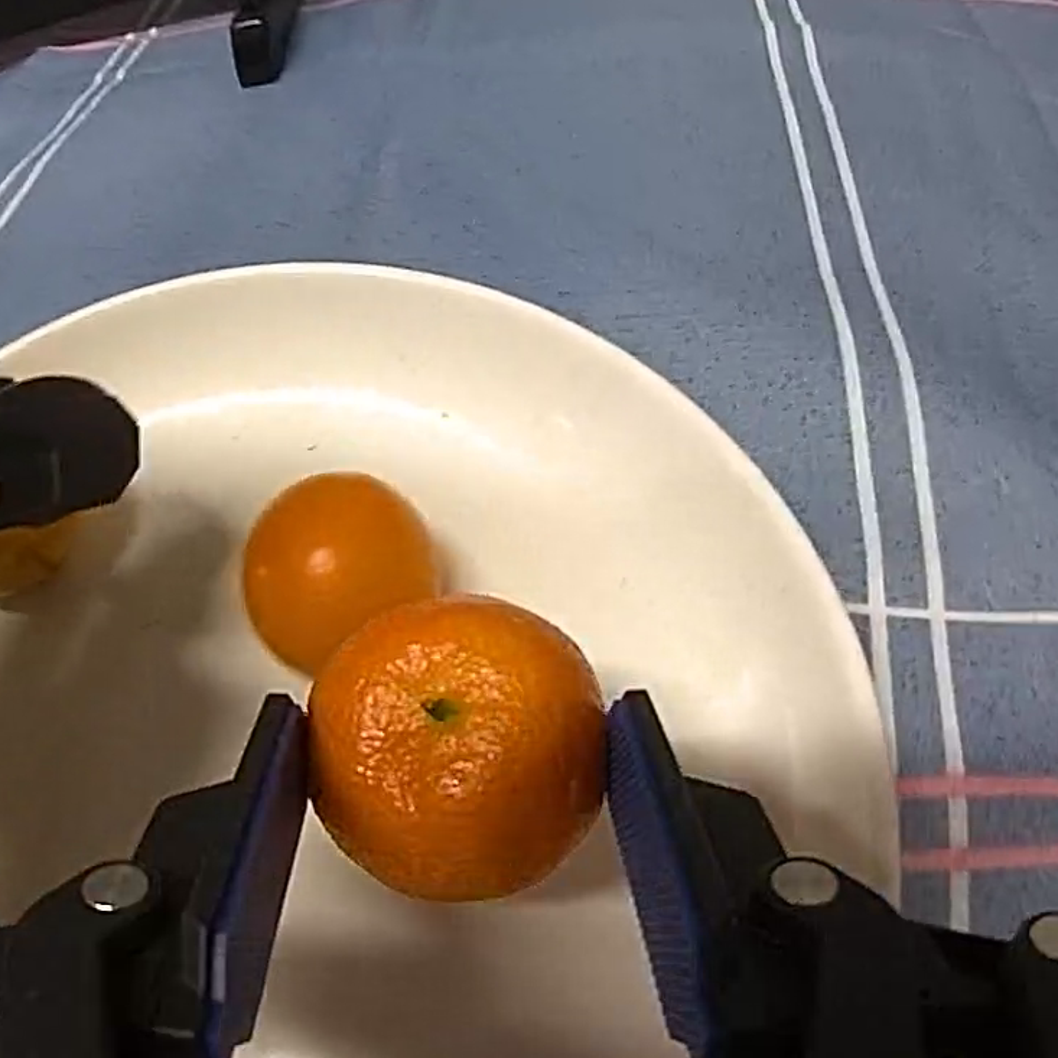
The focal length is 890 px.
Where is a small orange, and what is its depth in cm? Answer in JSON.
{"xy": [455, 719], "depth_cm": 11.0}
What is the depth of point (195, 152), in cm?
31.6
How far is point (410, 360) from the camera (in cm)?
19.7
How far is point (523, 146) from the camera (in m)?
0.268
